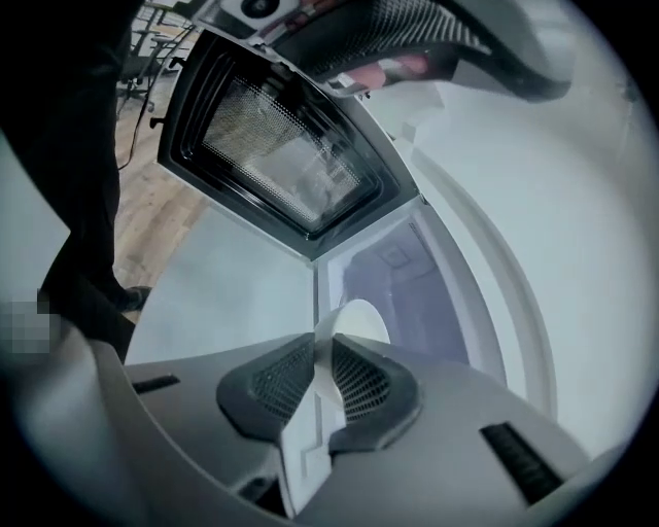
Find the depth of the door at pixel [277, 154]. Round it. Say it as you would aloud.
seventeen centimetres
For this image, is the camera closer to the spot at [230, 320] or not, when compared with the spot at [272, 216]? (yes/no)
yes
For the spot at [452, 194] and the spot at [358, 172], which is farther from the camera?
the spot at [452, 194]
Range to the spot at [188, 214]? Round it. Say it as you would aloud.
eighteen centimetres
i need the depth for the spot at [221, 185]
Round it. Say it as you would aloud.
nineteen centimetres
Estimate the real-world distance between the spot at [452, 194] and the door at pixel [277, 154]. Round it. Say it as you would aloud.
one hundred sixty-seven centimetres
Where along the depth axis is the spot at [226, 297], counting from the camera? Round it. Say it as you would aloud.
eighteen centimetres
